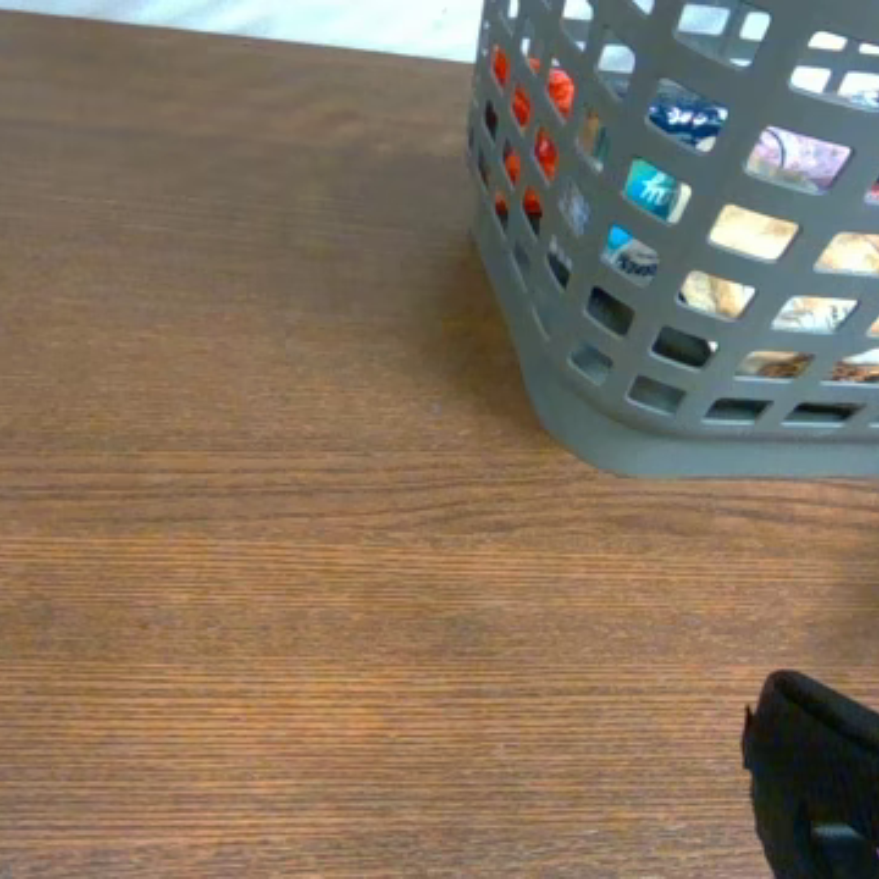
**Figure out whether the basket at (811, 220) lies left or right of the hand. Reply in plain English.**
The basket? right.

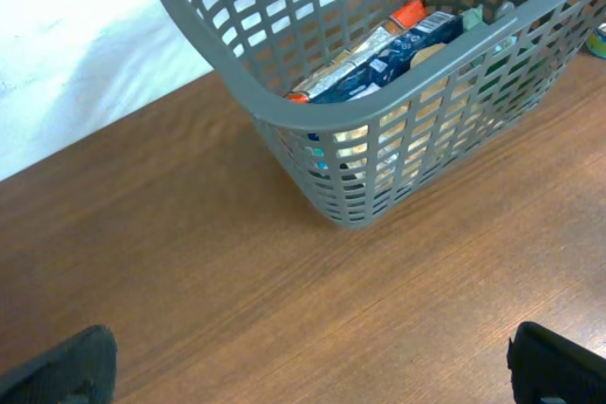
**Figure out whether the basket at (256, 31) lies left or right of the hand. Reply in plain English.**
The basket? left.

